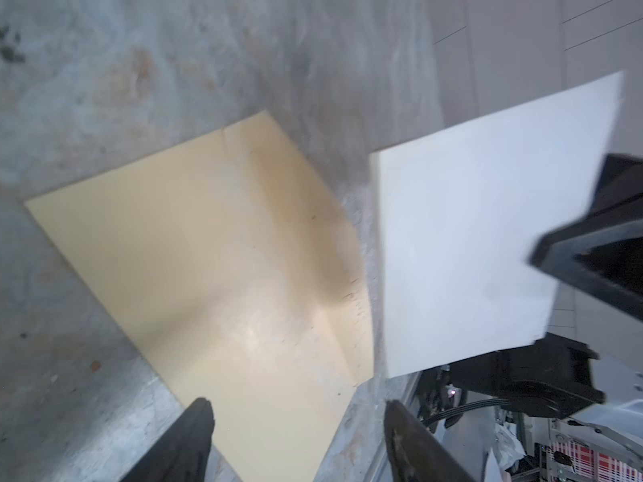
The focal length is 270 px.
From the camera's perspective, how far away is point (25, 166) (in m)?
0.087

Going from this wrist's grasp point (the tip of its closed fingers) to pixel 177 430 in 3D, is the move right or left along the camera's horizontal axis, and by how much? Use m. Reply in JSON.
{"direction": "left", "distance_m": 0.029}

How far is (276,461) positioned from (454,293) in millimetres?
142

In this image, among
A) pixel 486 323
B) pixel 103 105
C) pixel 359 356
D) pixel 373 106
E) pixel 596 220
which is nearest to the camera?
pixel 103 105

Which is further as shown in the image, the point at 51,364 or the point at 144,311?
the point at 144,311

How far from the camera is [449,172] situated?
11.0 cm

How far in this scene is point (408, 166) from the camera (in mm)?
105

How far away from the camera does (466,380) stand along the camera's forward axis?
0.375 m

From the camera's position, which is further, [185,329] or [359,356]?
[359,356]

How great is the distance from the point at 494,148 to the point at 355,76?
8.47 inches

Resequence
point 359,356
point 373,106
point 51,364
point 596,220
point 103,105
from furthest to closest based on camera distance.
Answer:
point 373,106
point 359,356
point 596,220
point 103,105
point 51,364

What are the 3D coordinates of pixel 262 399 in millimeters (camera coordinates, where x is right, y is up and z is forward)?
(-36, -90, 155)

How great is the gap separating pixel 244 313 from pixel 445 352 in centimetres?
12.1

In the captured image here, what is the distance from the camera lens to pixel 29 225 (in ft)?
0.280

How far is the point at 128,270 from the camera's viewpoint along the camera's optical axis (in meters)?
0.107

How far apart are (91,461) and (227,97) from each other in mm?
173

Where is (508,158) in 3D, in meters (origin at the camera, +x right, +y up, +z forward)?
(0.071, 0.029, 0.113)

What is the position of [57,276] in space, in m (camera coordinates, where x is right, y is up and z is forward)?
(-0.097, -0.012, 0.090)

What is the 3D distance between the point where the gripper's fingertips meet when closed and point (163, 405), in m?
0.067

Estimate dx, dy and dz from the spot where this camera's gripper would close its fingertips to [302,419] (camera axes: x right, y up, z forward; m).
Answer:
(-0.004, -0.060, 0.091)

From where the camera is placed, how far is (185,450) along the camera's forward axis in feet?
0.208

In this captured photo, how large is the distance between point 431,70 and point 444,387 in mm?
484

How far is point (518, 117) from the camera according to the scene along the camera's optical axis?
10.7 centimetres

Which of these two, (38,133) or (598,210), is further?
(598,210)

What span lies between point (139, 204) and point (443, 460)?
0.453 ft

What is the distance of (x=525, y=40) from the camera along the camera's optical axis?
51.9 cm

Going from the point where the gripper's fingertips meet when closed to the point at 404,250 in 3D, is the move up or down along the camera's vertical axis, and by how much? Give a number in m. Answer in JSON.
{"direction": "up", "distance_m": 0.051}
